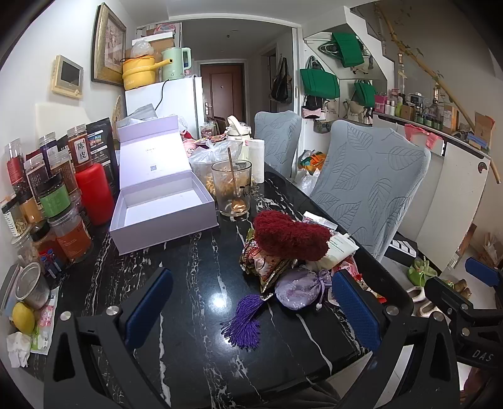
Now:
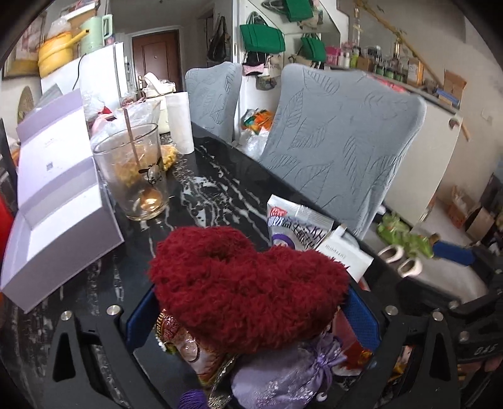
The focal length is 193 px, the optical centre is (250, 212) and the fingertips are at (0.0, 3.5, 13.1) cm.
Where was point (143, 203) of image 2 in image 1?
[234, 206]
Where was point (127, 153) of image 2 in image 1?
[223, 174]
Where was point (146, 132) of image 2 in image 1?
[245, 167]
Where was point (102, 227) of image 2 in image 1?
[208, 213]
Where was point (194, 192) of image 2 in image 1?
[265, 207]
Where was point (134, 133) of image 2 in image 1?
[232, 164]
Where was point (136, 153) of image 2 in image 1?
[234, 176]
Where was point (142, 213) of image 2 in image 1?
[231, 212]
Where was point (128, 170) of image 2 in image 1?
[223, 185]
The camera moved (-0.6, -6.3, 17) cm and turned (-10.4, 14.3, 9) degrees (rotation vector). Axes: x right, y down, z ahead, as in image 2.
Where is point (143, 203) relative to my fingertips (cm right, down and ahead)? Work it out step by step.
Same point in image 1: (234, 206)
Lens distortion: too large to triangulate
Estimated depth: about 21.3 cm
Right of the camera: about -13.2 cm
Down from the camera: about -1.2 cm
Offset = (right, down, depth) - fingertips = (-13.2, -1.2, 21.3) - (0.0, 3.5, 13.1) = (-13.2, -4.7, 8.2) cm
Between the fingers? no
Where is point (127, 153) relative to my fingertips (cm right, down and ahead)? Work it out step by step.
Same point in image 1: (223, 174)
Lens distortion: too large to triangulate
Estimated depth: about 16.2 cm
Right of the camera: about -12.6 cm
Down from the camera: about -6.1 cm
Offset = (right, down, depth) - fingertips = (-12.6, -6.1, 16.2) - (0.0, 3.5, 13.1) = (-12.6, -9.6, 3.1) cm
Between the fingers? no
